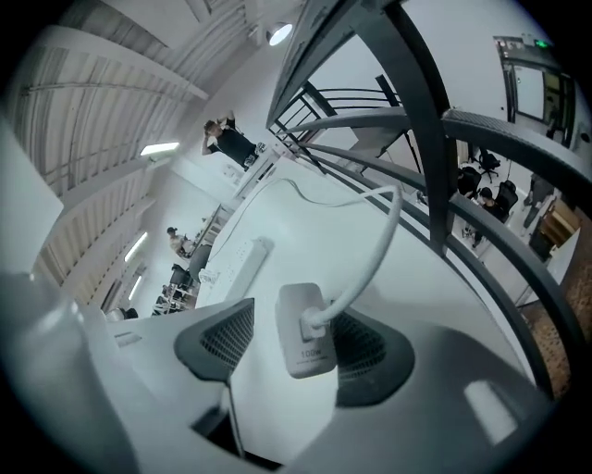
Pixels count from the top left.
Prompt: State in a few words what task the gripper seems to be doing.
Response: Handling a plugged-in charger

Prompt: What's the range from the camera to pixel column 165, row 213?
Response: 3.33 m

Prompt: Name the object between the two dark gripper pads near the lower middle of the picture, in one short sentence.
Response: It is a white charger or power adapter with a cable plugged into it.

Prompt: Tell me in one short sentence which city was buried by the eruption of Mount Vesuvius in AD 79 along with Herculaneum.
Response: Pompeii was buried by the eruption along with Herculaneum.

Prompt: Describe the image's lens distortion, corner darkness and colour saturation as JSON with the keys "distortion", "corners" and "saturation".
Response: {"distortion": "strong fisheye", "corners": "black", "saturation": "low"}

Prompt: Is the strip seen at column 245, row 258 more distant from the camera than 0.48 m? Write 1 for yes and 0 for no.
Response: 0

